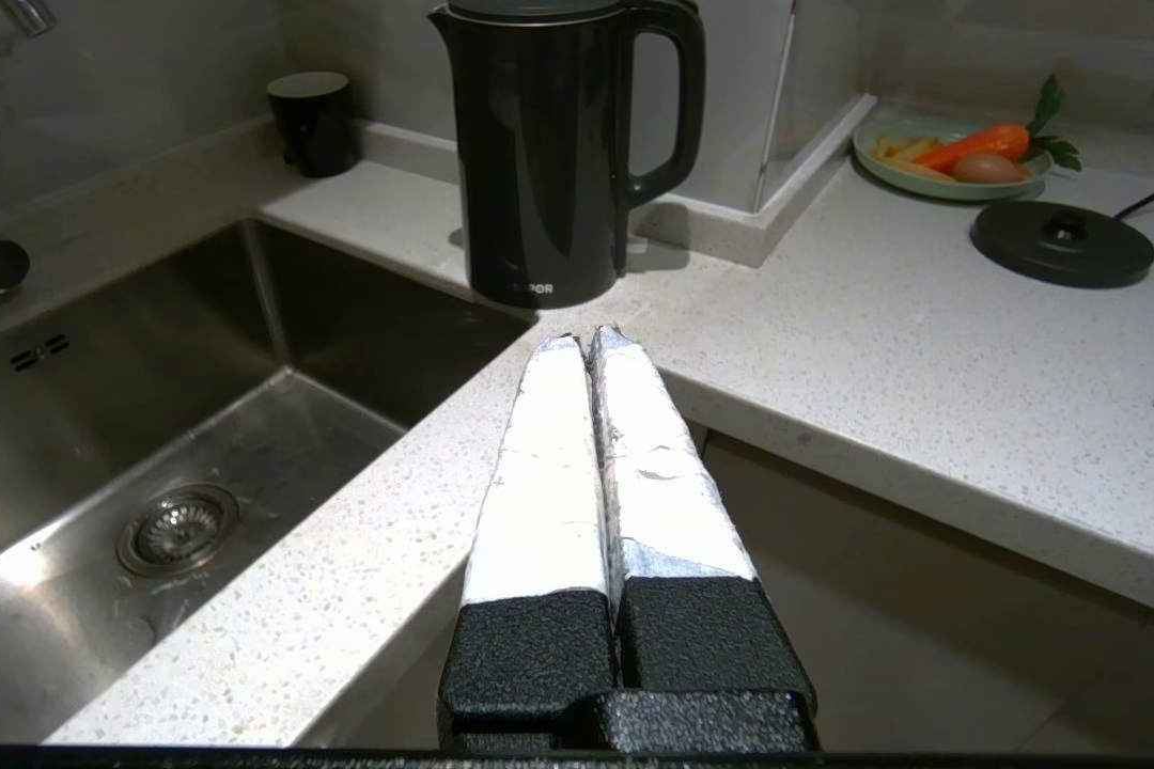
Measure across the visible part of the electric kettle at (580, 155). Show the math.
Actual size ≈ 18.9 cm
Edge pixels: (457, 155), (697, 155)
Size in pixels = 697 − 457 = 240 px
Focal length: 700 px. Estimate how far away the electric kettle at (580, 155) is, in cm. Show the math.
Distance from the camera = focal length × actual size ÷ size in pixels = 700 × 18.9 ÷ 240 = 55.1 cm
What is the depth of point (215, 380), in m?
0.741
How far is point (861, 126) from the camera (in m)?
0.804
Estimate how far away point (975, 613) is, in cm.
51.3
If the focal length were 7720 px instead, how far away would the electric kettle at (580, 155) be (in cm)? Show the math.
Distance from the camera = focal length × actual size ÷ size in pixels = 7720 × 18.9 ÷ 240 = 608.0 cm
